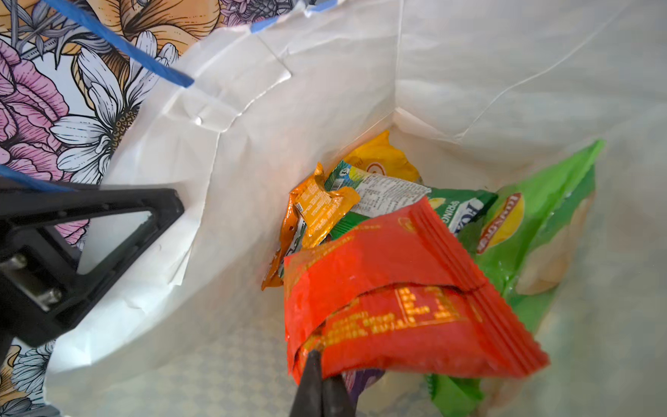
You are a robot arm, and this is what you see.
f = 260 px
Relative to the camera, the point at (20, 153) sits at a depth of 34 centimeters.
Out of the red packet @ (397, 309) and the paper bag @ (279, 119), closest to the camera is the red packet.
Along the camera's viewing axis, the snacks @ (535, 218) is 13 centimeters out.
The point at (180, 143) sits 14 centimeters from the camera.
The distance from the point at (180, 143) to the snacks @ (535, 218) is 19 centimeters.
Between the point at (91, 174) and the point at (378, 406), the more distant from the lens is the point at (91, 174).
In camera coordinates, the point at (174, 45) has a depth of 44 centimeters.
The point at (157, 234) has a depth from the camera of 14 centimeters.
